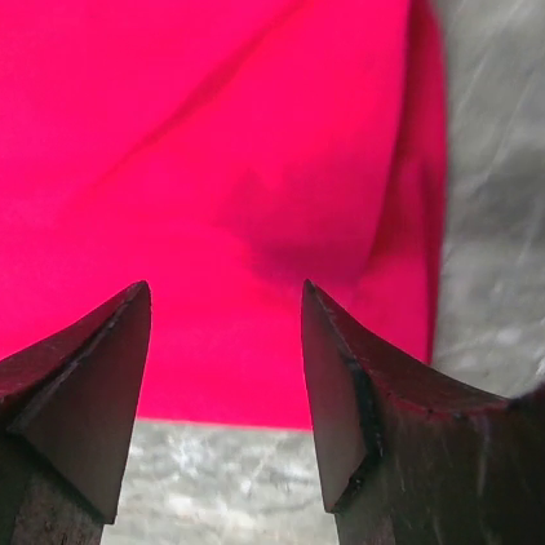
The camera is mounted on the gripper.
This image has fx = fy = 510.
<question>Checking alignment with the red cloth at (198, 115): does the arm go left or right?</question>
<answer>Left</answer>
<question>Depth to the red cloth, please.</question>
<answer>20.2 centimeters</answer>
